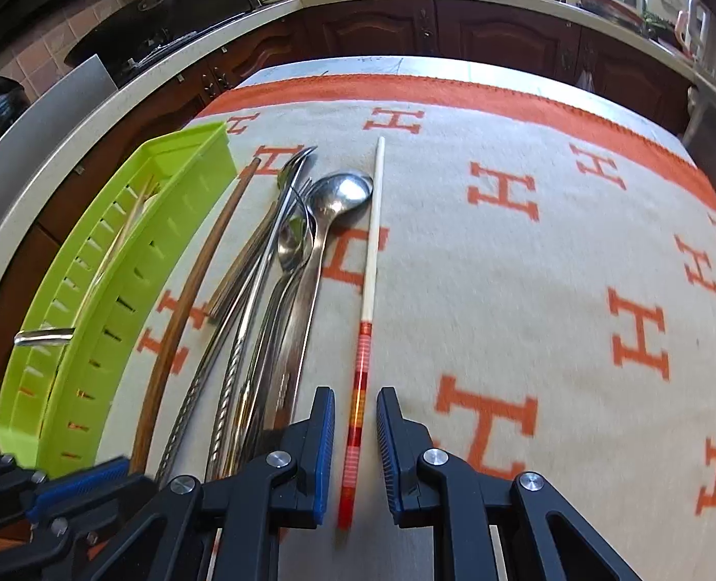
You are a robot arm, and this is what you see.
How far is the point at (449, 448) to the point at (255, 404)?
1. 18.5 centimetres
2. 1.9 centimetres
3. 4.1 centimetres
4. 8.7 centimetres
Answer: 4
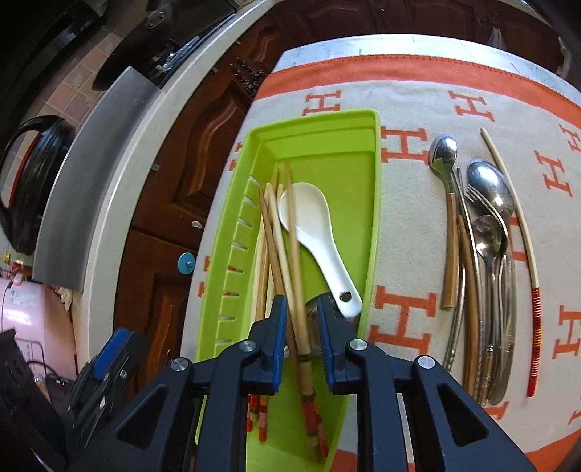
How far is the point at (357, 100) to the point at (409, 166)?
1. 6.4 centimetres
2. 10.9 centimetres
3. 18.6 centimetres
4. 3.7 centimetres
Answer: 2
